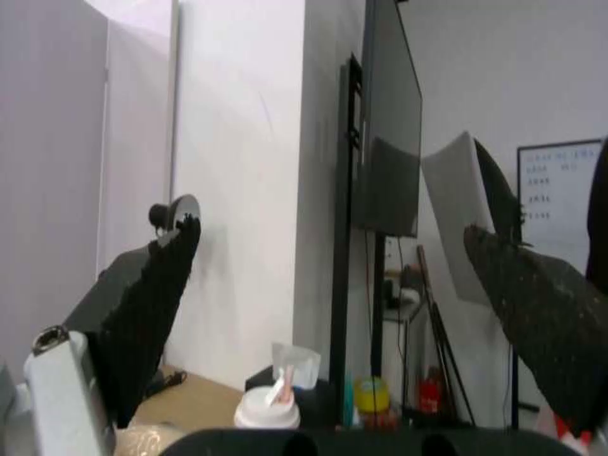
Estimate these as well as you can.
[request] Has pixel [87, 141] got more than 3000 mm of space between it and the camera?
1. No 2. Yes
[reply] 1
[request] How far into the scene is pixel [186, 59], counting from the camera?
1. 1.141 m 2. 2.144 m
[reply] 1
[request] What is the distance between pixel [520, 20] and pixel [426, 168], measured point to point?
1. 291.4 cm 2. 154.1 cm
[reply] 2
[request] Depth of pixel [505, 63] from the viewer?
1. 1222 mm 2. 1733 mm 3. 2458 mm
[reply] 3
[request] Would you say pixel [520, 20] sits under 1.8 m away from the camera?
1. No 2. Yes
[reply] 1
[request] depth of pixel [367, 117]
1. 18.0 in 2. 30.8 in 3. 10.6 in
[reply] 2
